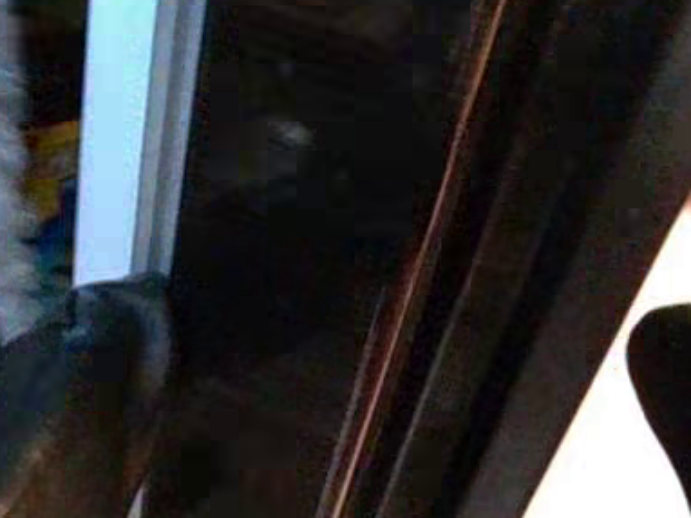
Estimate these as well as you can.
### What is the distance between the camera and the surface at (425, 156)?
Somewhere near 8.4 cm.

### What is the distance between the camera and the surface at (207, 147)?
Somewhere near 8.9 cm.

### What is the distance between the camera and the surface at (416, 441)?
Somewhere near 10.7 cm.

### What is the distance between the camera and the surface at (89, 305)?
Somewhere near 8.3 cm.

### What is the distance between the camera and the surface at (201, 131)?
Somewhere near 8.8 cm.

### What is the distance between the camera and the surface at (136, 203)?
Somewhere near 9.7 cm.

